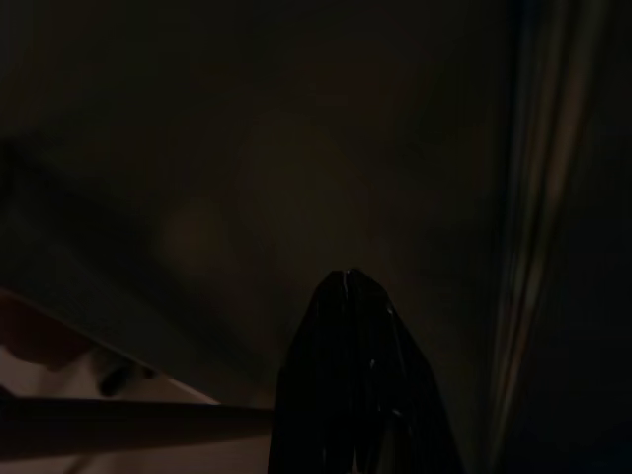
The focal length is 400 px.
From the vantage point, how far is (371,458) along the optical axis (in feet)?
0.22

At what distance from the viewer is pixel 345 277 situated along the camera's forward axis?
9.7 centimetres
